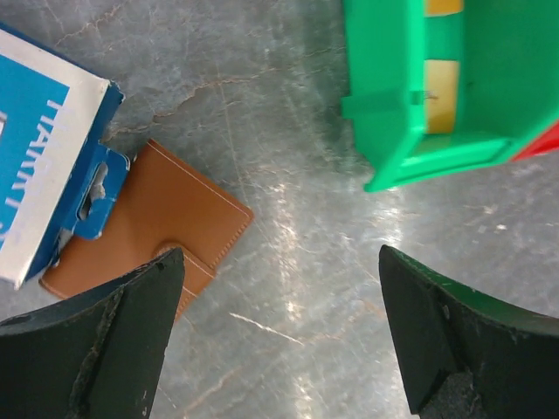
Given the blue-and-white box at (x=44, y=140) and the green bin at (x=384, y=105), the farther one from the lens is the green bin.
The card holder at (x=166, y=218) lies at roughly 20.3 cm from the camera.
Relative to the camera, the surface at (x=455, y=87) sits at a depth of 26.0 cm.
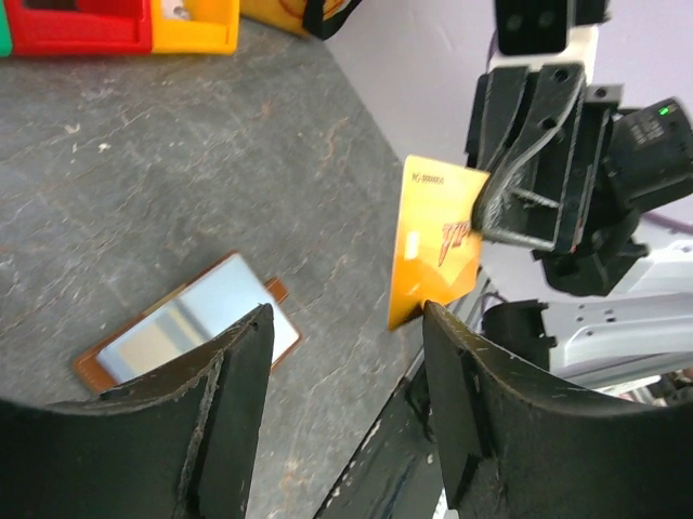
Given the surface at (x=141, y=336) and the card at (x=439, y=243), the farther one from the lens is the surface at (x=141, y=336).
The surface at (x=498, y=275) lies at roughly 82.3 cm from the camera.
Relative to the camera, the surface at (x=429, y=460) sits at a depth of 47.2 cm.
